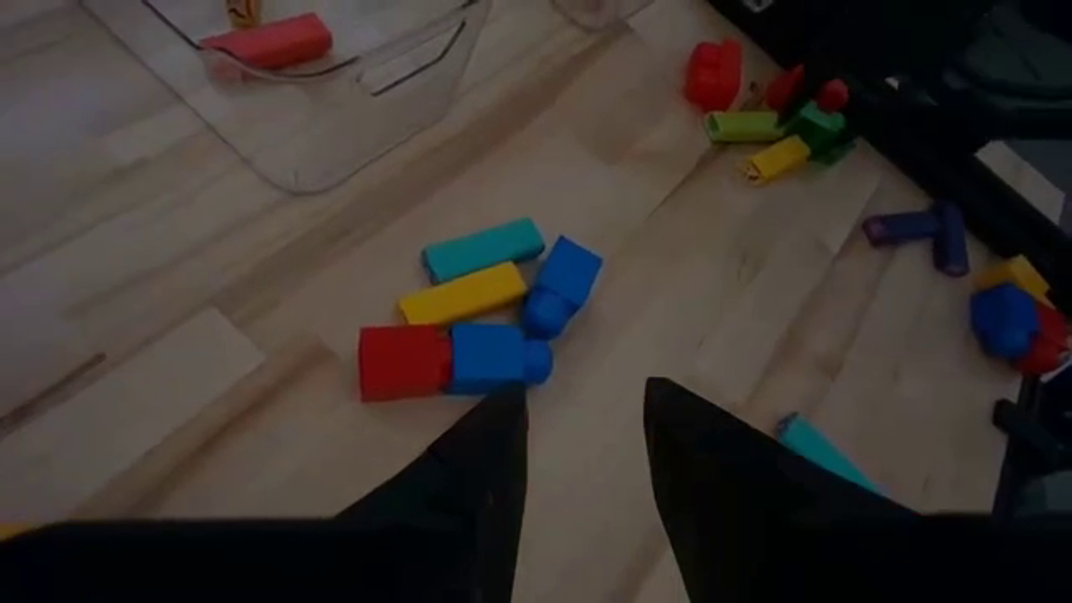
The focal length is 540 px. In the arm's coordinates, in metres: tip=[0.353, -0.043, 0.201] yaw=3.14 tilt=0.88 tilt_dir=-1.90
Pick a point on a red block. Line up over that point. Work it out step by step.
Red block: pixel (404, 352)
Where the gripper would land: (418, 510)
Gap right in the image ≈ -0.020 m
Gap up in the image ≈ 0.072 m
Image right, in the arm's axes = (cos(yaw), sin(yaw)) = (cos(3.14), sin(3.14)) = (-1.000, 0.002)
Image up, in the arm's axes = (-sin(yaw), cos(yaw)) = (-0.002, -1.000)
Move = gap right · image right + gap up · image up = -0.020 · (-1.000, 0.002) + 0.072 · (-0.002, -1.000) = (0.020, -0.072) m
Goal = tip + move = (0.353, -0.043) + (0.020, -0.072) = (0.373, -0.115) m
Distance to move = √(0.020² + (-0.072)²) = 0.075 m
Lined up before the move (within 0.02 m)? 0.075 ≥ 0.02, so no
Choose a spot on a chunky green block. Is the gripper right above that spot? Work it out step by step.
Chunky green block: pixel (511, 242)
Where the gripper would land: (418, 510)
Gap right in the image ≈ 0.039 m
Gap up in the image ≈ 0.159 m
Image right, in the arm's axes = (cos(yaw), sin(yaw)) = (cos(3.14), sin(3.14)) = (-1.000, 0.002)
Image up, in the arm's axes = (-sin(yaw), cos(yaw)) = (-0.002, -1.000)
Move = gap right · image right + gap up · image up = 0.039 · (-1.000, 0.002) + 0.159 · (-0.002, -1.000) = (-0.039, -0.159) m
Goal = tip + move = (0.353, -0.043) + (-0.039, -0.159) = (0.314, -0.202) m
Distance to move = √((-0.039)² + (-0.159)²) = 0.164 m
Lined up (within 0.02 m)? 0.164 ≥ 0.02, so no
